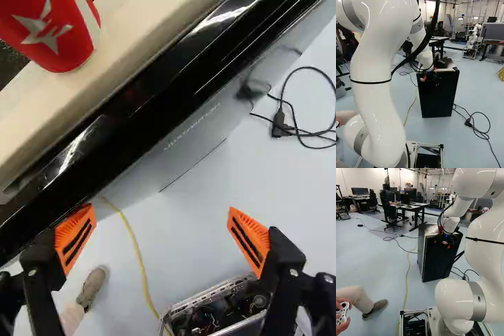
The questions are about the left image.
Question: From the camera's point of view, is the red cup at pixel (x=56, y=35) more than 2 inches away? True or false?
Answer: True

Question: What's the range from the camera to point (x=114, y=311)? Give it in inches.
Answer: 35.4 inches

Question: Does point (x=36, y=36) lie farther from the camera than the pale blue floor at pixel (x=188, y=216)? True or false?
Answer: False

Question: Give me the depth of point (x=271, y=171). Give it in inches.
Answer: 33.5 inches

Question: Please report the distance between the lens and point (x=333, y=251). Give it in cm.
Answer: 79.7 centimeters

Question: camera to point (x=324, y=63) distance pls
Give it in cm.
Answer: 83.9 centimeters

